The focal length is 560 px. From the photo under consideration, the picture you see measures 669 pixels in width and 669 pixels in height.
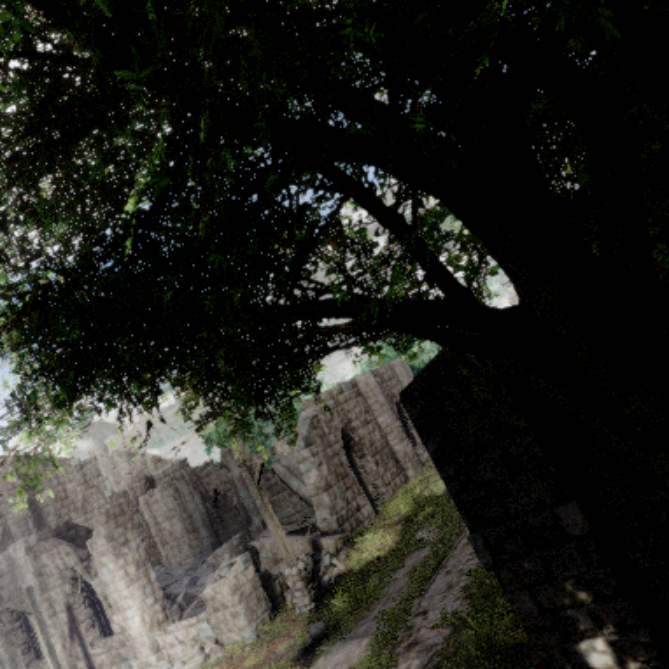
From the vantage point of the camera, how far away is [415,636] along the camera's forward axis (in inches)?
472

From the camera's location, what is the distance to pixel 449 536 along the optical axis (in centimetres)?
1741

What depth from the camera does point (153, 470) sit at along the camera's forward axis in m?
45.3

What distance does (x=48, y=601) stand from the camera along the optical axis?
70.9ft

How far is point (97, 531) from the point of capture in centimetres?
1953

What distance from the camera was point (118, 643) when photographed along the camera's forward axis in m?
20.2

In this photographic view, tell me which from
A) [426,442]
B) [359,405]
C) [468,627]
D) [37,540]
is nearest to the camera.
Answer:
[426,442]

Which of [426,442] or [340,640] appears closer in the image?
[426,442]

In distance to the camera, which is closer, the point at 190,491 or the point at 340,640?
the point at 340,640

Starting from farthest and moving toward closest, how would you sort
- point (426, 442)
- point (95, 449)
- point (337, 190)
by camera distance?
point (95, 449), point (426, 442), point (337, 190)

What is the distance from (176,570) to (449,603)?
926 inches

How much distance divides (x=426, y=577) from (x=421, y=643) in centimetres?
352

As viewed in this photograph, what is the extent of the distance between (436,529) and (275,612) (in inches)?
226

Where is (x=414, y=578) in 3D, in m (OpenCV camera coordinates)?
(1.91, 6.29, 15.13)

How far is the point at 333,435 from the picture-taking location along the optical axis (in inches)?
1019

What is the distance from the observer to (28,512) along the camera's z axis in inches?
1256

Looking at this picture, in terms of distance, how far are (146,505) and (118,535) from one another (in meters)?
20.7

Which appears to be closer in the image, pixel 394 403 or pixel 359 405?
pixel 359 405

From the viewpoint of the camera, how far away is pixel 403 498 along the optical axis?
24520mm

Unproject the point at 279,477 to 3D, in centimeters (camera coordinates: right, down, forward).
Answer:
(-343, 840, 3301)

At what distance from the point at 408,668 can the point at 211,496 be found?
2741 centimetres

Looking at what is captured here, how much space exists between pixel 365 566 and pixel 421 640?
7.04 metres

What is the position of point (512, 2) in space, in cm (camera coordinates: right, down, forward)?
(93, -178, 314)
